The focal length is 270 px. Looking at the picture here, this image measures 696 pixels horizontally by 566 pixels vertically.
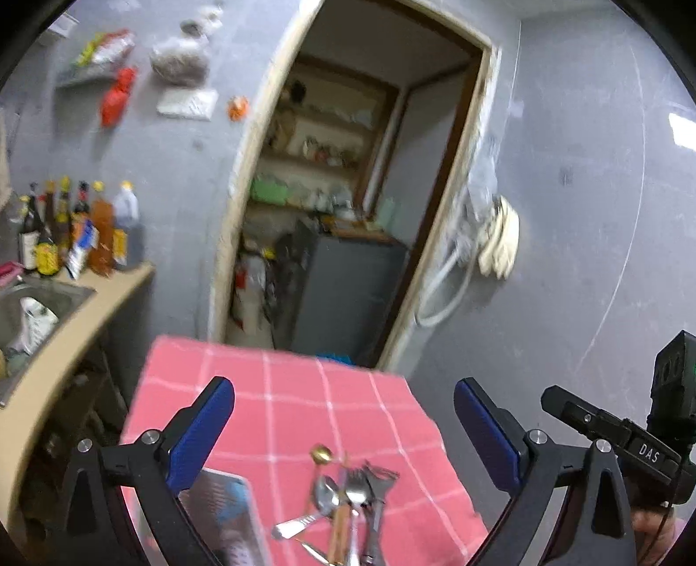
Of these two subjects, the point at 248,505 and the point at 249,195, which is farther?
the point at 249,195

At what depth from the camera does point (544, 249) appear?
2.084ft

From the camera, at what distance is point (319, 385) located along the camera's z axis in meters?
0.446

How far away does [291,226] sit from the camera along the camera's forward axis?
2.038 metres

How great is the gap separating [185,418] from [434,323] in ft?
3.114

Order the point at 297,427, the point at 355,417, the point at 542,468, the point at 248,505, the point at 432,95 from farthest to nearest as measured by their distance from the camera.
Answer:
1. the point at 432,95
2. the point at 355,417
3. the point at 297,427
4. the point at 248,505
5. the point at 542,468

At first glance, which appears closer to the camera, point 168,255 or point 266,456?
point 266,456

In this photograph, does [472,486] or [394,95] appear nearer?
[472,486]

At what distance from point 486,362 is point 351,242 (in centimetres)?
76.8

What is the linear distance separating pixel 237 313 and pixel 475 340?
1.499 metres

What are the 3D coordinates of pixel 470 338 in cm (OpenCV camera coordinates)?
(42.4, 18.4, 85.7)

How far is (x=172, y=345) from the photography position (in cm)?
39.3

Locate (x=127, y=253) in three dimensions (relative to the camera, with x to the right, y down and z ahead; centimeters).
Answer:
(-60.1, -9.6, 55.7)

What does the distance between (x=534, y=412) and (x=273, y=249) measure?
187.6 cm

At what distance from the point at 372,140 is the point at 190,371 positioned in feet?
6.598

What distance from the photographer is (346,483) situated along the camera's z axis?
274 mm

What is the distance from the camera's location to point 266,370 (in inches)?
16.74

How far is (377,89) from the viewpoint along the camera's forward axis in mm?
1713

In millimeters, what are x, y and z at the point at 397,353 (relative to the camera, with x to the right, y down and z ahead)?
(205, 289, 1075)

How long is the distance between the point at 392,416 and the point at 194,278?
2.223 feet

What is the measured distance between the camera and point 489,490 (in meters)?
0.578

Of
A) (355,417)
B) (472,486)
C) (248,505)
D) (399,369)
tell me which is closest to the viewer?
(248,505)

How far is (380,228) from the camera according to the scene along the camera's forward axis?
5.033 ft
